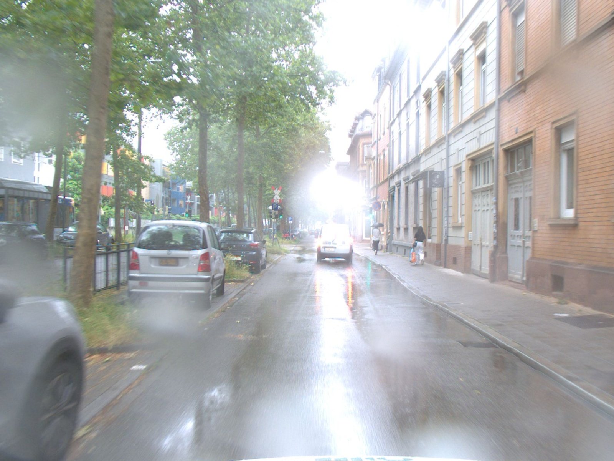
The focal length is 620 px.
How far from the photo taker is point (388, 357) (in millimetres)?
7458

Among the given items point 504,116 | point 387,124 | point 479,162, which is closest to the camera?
point 504,116

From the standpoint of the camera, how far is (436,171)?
23247mm

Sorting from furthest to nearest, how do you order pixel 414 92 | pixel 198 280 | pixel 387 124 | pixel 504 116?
pixel 387 124
pixel 414 92
pixel 504 116
pixel 198 280

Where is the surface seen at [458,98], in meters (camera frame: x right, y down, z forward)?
(5.42, -4.51, 21.96)

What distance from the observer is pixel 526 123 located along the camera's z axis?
1470cm

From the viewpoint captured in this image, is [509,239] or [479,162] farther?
[479,162]

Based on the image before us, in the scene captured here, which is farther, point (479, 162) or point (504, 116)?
point (479, 162)

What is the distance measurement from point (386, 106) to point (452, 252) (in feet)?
78.6

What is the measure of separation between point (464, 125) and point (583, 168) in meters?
9.42

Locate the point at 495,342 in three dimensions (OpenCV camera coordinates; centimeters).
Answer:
(267, 151, 867)

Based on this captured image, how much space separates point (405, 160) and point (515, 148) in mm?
18717

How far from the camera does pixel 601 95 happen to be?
10.8 metres

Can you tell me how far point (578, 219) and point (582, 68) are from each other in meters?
2.76

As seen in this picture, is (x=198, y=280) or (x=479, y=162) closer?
(x=198, y=280)

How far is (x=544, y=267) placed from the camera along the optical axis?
1319 centimetres

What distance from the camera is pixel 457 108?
22.0m

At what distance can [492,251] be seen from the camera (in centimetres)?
1688

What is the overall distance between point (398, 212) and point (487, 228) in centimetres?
1838

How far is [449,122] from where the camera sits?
22.8 m

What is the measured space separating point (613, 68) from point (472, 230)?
10.1 metres

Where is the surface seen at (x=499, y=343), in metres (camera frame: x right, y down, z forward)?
(2.67, 1.49, 8.50)

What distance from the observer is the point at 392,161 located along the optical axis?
4021cm
